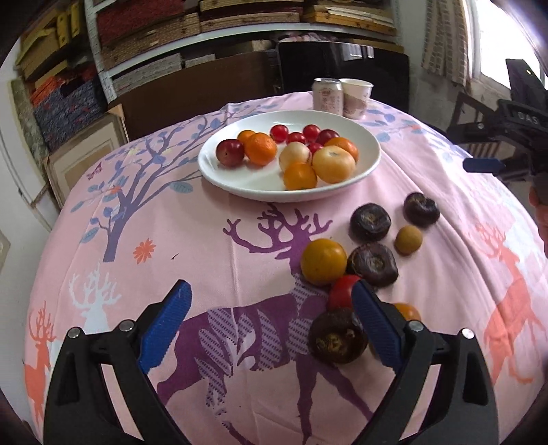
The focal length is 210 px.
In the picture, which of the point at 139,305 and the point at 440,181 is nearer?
the point at 139,305

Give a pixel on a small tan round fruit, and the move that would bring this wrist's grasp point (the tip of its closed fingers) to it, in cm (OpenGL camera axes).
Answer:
(407, 239), offset (12.5, 2.2, -3.3)

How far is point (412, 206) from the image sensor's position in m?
0.191

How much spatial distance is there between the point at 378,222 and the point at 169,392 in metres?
0.234

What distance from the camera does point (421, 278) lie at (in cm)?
15.4

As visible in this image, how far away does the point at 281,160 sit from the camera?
23.7 cm

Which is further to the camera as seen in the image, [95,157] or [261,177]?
[95,157]

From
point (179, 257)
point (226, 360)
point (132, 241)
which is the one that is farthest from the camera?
point (132, 241)

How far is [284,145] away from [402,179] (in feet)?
0.608

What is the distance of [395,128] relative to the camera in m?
0.343

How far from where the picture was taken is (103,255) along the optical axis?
0.209 metres

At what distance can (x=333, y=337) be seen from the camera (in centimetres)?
11.1

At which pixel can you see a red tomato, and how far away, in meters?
(342, 290), 0.137 meters

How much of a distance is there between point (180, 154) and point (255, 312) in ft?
1.082

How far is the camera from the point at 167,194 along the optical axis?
271mm

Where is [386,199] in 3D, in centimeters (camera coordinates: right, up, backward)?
(13.9, 3.2, -22.4)

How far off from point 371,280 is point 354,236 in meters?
0.058

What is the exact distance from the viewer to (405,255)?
172mm

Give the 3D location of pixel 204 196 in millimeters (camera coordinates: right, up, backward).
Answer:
(-84, 38, -259)
